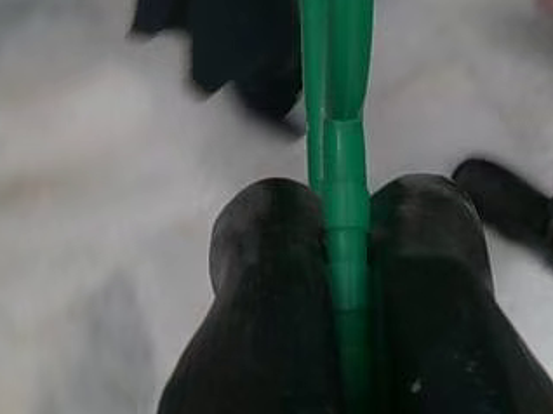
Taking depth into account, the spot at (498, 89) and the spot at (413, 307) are 0.745 metres apart.
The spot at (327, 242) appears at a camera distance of 0.080 metres.
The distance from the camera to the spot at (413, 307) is 0.068 metres.
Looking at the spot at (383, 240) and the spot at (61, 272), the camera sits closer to the spot at (383, 240).
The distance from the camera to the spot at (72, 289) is 0.727 metres.
